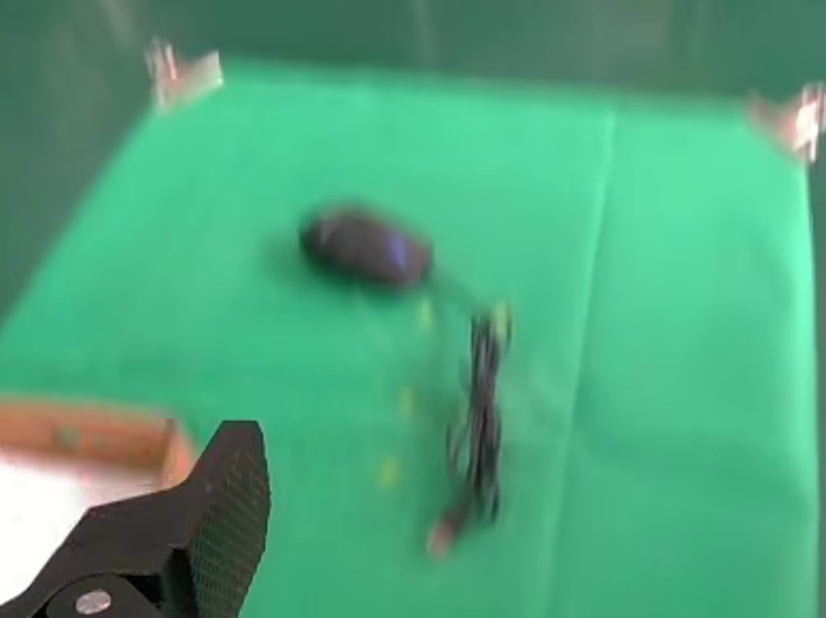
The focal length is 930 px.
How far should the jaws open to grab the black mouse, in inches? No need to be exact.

Around 2 in

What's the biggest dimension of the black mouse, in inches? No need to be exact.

Around 4 in

